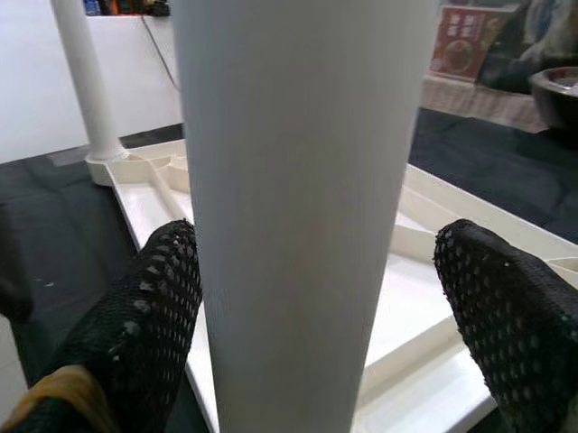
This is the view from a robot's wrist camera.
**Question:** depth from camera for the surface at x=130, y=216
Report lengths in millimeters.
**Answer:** 358

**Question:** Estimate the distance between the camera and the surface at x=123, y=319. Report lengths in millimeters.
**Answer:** 61

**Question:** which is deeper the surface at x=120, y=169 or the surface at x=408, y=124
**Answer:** surface at x=120, y=169

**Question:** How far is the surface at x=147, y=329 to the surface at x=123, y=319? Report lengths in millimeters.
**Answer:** 4

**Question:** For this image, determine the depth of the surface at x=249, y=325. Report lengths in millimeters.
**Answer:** 67

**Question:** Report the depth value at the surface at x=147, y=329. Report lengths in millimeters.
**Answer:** 63

